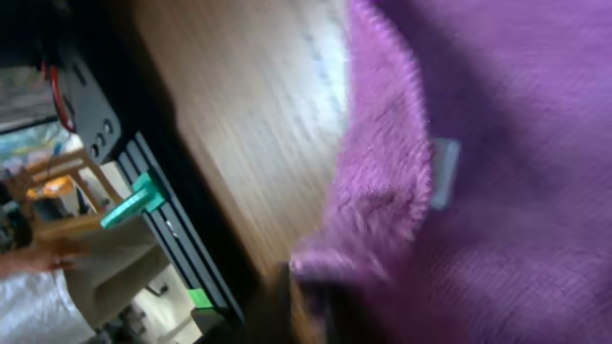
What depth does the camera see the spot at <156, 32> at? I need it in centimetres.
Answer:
17.1 centimetres
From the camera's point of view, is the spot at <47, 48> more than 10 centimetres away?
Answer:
Yes
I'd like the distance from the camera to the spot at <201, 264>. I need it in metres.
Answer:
0.205 metres
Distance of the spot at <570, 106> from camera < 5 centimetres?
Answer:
No
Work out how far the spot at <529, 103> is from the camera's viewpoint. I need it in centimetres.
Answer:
8.6 centimetres
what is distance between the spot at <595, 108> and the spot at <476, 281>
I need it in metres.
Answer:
0.063 metres
